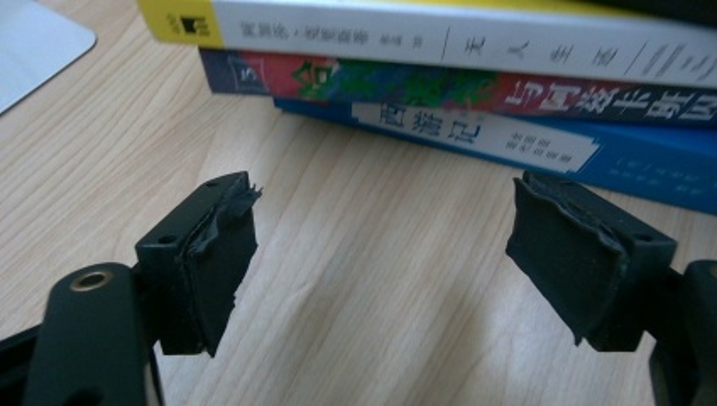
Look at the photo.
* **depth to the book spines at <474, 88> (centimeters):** 10.3
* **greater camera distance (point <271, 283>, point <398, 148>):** point <398, 148>
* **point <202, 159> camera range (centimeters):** 14.9
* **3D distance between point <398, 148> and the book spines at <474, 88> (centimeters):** 4.9
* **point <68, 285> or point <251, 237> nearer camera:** point <68, 285>
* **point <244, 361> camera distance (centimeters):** 11.4
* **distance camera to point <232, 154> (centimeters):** 15.0
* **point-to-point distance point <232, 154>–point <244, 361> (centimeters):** 8.0
